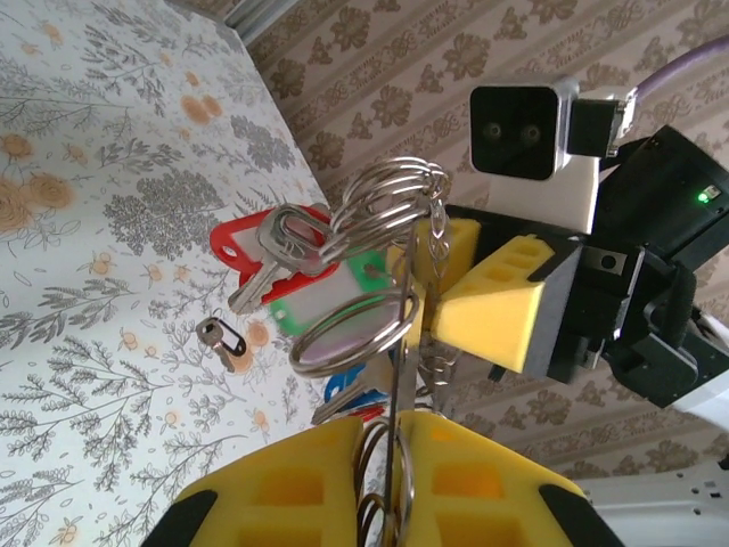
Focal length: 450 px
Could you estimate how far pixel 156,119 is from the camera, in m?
0.473 m

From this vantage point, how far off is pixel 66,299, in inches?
12.3 in

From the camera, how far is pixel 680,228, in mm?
238 mm

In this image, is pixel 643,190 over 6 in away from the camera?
Yes

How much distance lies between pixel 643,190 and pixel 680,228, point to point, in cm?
2.9 cm

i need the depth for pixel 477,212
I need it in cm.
22.3 cm

